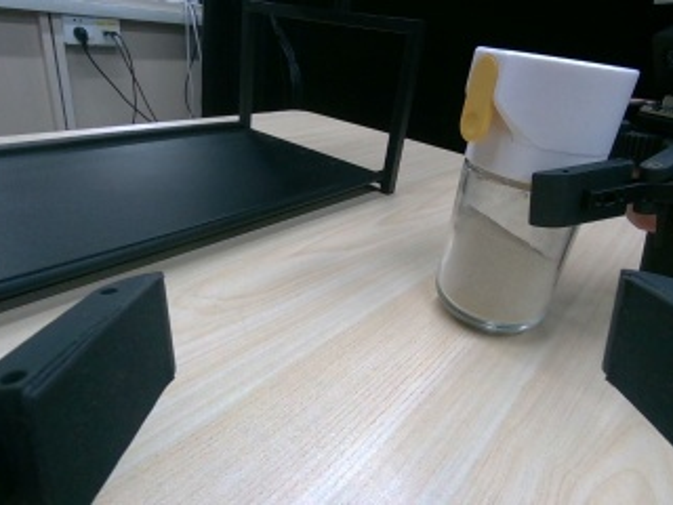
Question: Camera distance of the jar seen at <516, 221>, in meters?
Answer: Somewhere near 0.189 m.

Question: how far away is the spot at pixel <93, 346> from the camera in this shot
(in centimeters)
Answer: 7.0 cm.

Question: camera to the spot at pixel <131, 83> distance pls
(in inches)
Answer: I'd say 60.0 in.

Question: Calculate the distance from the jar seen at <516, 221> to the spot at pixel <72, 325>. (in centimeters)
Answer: 16.7 cm

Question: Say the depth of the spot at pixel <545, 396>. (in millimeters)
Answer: 186 mm from the camera.

